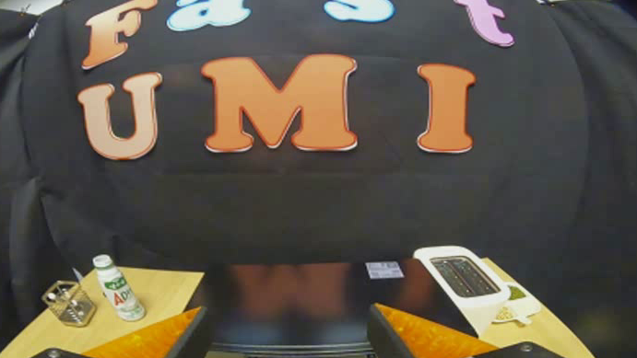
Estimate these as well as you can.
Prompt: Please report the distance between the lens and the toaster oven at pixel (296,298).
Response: ~0.369 m.

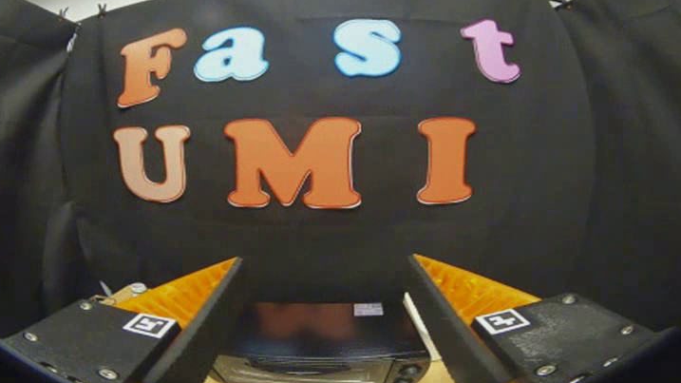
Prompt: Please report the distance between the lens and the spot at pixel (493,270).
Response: ~0.944 m.

